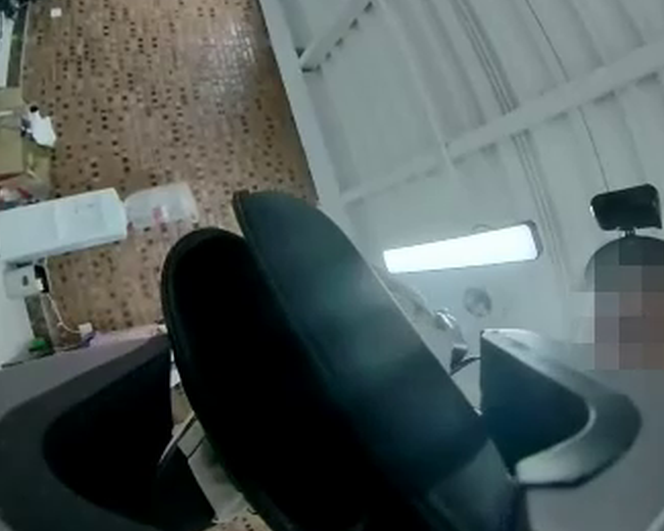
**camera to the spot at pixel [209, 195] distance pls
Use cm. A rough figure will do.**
The spot at pixel [209, 195] sits about 232 cm away.

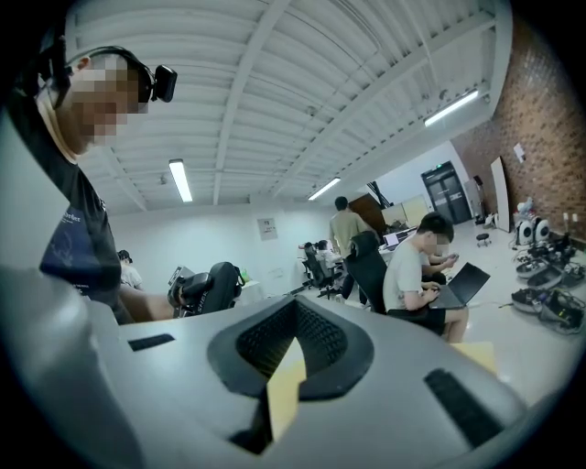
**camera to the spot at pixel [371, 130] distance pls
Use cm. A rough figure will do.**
The spot at pixel [371, 130] sits about 214 cm away.

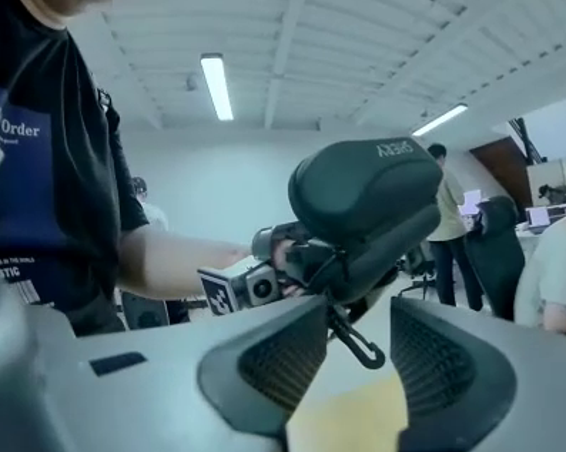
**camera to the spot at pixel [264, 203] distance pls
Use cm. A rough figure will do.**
The spot at pixel [264, 203] sits about 343 cm away.

